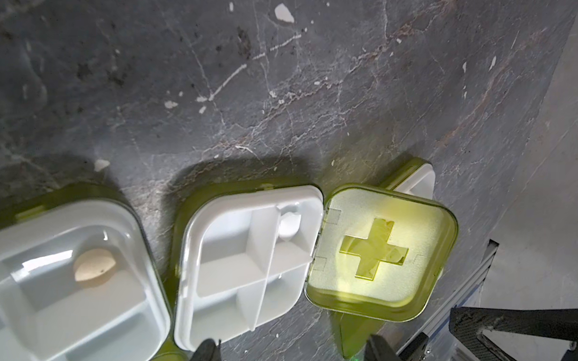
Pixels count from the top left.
Q: Report the depth value at the spot at [86, 301]. Round it.
A: 0.10 meters
Q: Compare the depth of the spot at [421, 330] and the spot at [140, 202]. Which is farther?
A: The spot at [421, 330]
Q: How far is the spot at [256, 206] away from the spot at [421, 330]? Round it.
A: 0.41 meters
Q: How far away does the spot at [256, 206] sit from the point where this was shot? Round it.
A: 0.12 meters
Q: Between the spot at [555, 217] and the spot at [297, 54], which is at greater depth?
A: The spot at [555, 217]
Q: Not the pixel distance, the real one: how far is the spot at [140, 202] from the spot at [297, 54]? Round it.
A: 0.08 meters
Q: Give the 3D distance separating the spot at [86, 301] and the spot at [555, 217]. Round it.
A: 0.57 meters
